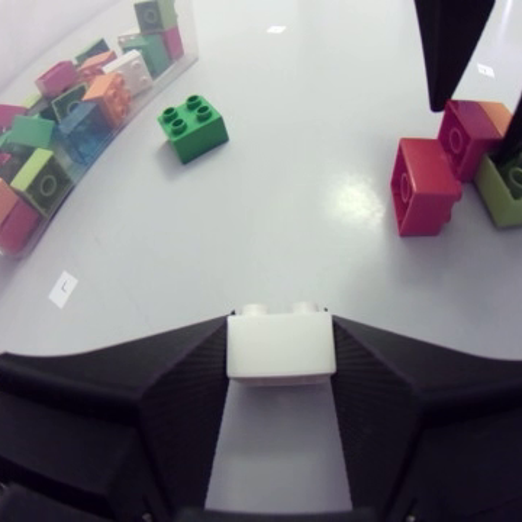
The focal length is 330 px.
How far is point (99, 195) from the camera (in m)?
0.180
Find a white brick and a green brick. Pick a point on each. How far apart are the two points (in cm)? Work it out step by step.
White brick: at (282, 348), depth ≈ 9.3 cm
Green brick: at (192, 126), depth ≈ 17.1 cm
Gap in the image plane ≈ 10.6 cm
Depth gap = 17.1 - 9.3 = 7.8 cm
Distance = sqrt(gap in the image plane^2 + depth gap^2) = sqrt(10.6^2 + 7.8^2) = 13.2 cm
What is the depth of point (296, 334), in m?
0.094
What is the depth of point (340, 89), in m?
0.205
